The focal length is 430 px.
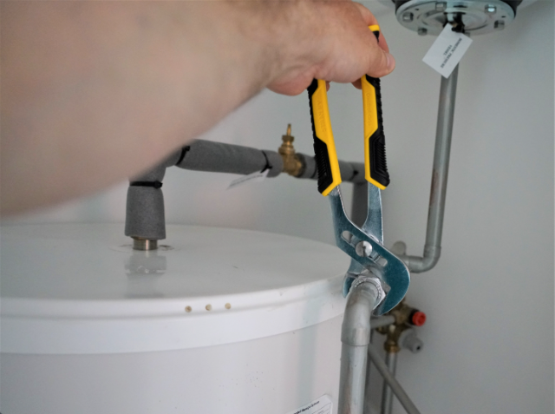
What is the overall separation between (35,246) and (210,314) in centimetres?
28

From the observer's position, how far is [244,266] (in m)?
0.44

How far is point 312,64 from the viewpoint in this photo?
0.34 m

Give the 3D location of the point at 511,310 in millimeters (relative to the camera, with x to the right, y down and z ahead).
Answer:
(352, 156, 648)

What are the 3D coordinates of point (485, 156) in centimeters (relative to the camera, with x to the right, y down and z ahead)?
(33, -8, 69)

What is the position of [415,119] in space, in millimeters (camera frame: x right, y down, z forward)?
(262, -166, 815)

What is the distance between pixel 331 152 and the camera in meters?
0.39

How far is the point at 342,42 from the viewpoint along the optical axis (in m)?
0.34

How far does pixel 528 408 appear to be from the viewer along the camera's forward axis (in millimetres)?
623

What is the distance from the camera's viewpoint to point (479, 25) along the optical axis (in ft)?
1.92

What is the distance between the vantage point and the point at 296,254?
1.70ft

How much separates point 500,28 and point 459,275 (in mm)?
385

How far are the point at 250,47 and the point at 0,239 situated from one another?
1.44 ft

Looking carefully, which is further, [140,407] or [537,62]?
[537,62]

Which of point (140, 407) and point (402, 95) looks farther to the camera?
point (402, 95)

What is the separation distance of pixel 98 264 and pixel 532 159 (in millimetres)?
597

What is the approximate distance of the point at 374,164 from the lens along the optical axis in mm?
395

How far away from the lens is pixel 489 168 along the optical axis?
2.24 feet

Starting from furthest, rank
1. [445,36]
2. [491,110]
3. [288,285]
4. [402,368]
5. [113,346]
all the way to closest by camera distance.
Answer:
[402,368] > [491,110] > [445,36] > [288,285] > [113,346]

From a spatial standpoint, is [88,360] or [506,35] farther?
[506,35]

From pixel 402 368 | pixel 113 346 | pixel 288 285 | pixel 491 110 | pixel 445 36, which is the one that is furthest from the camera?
pixel 402 368

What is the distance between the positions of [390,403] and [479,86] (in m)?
0.57

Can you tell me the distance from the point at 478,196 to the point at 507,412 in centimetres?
33
